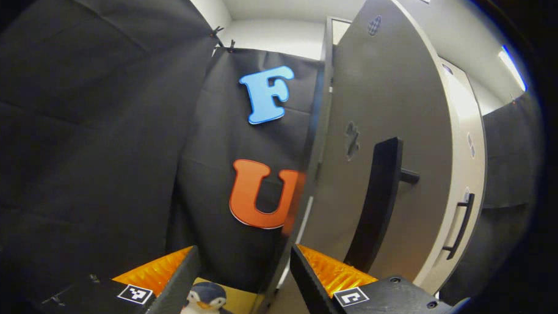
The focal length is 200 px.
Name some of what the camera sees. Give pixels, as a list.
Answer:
- small penguin plush [203, 307]

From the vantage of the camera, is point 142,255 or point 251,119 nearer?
point 142,255

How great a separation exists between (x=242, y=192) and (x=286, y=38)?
4.655 feet

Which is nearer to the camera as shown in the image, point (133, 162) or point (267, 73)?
point (133, 162)

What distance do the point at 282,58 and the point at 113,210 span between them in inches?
51.46

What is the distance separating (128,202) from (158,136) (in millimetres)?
346

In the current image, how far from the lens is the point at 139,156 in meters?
0.630

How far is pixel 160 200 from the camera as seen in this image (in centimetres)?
74.8

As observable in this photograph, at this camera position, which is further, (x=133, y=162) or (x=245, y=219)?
(x=245, y=219)

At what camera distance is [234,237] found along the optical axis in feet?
2.861

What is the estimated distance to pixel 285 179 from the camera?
99.4cm

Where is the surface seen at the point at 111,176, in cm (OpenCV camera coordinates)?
(-59.7, 7.7, 50.8)

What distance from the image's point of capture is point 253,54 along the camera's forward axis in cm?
112.0

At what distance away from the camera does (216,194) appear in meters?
0.898

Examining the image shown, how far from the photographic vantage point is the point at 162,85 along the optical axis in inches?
27.28

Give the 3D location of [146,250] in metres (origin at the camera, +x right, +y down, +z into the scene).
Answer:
(-0.601, 0.499, 0.655)

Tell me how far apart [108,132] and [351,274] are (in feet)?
2.498

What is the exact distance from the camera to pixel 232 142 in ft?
3.196
